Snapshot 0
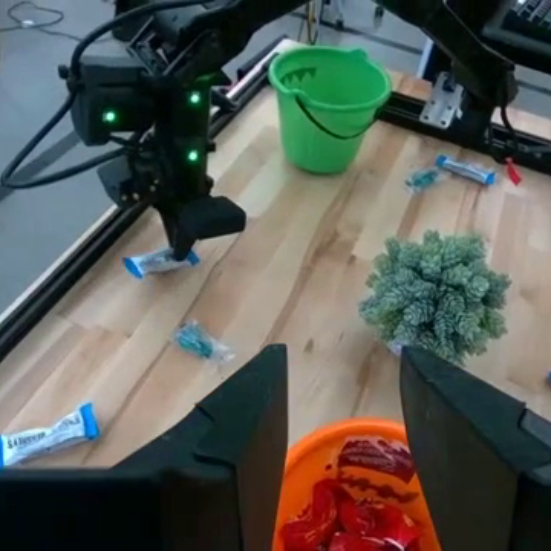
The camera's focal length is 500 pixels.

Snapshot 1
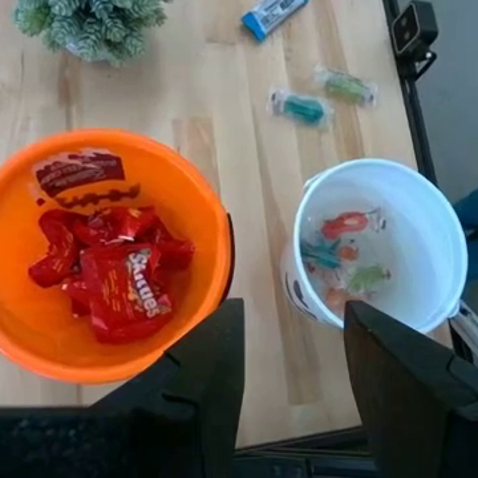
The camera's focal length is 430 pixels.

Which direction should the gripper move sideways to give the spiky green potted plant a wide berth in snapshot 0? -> Left.
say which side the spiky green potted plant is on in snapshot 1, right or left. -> Left.
